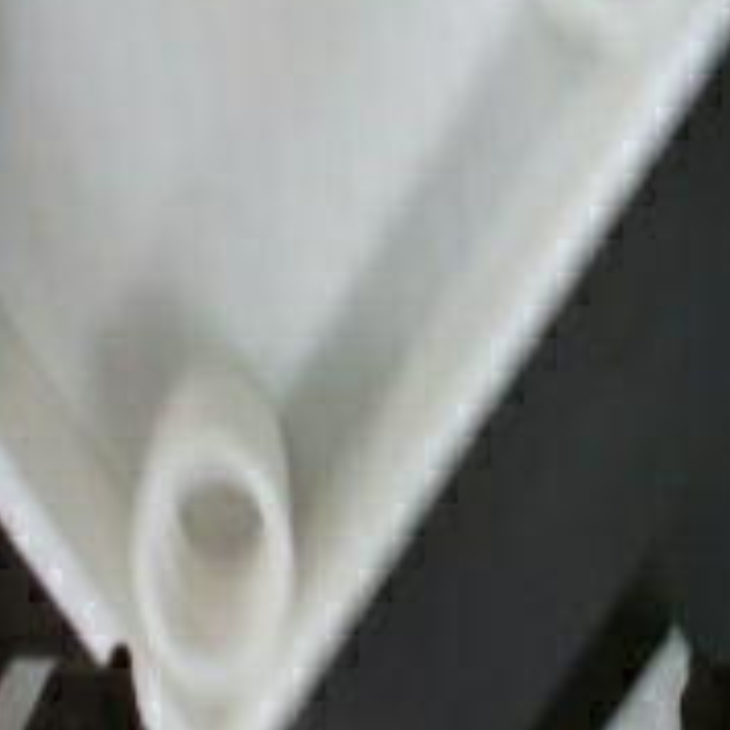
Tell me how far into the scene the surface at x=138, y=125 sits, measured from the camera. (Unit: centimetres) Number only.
14.8
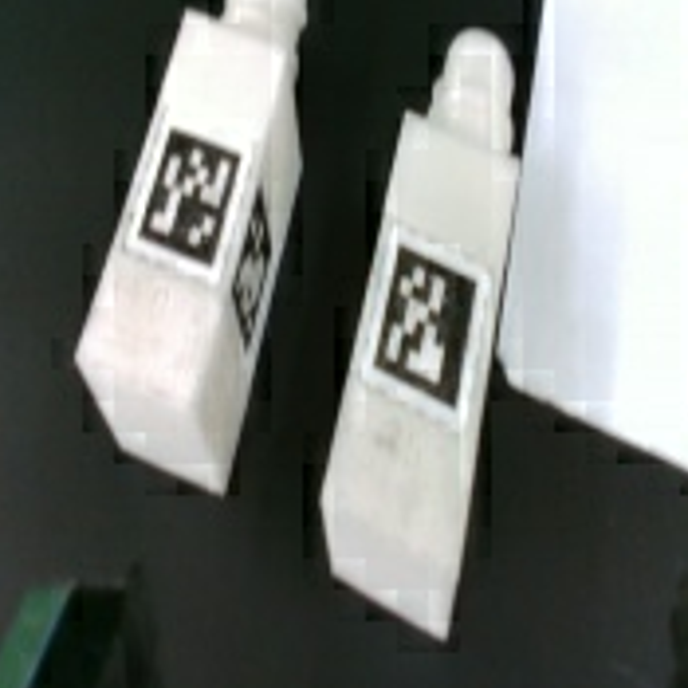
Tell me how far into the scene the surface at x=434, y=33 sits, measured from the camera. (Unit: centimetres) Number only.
20.7
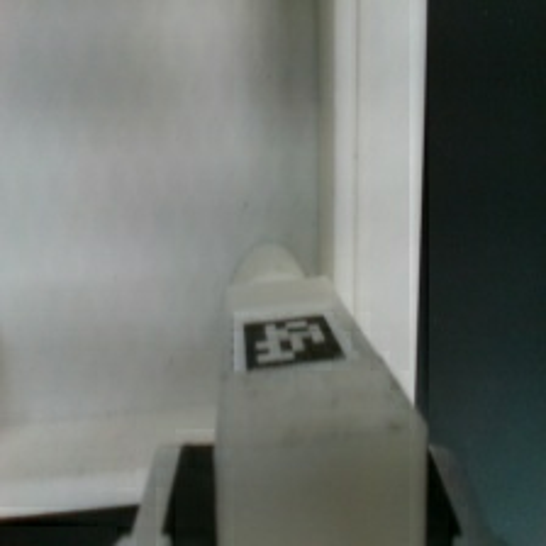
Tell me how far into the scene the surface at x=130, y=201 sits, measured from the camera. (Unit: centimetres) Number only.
14.2
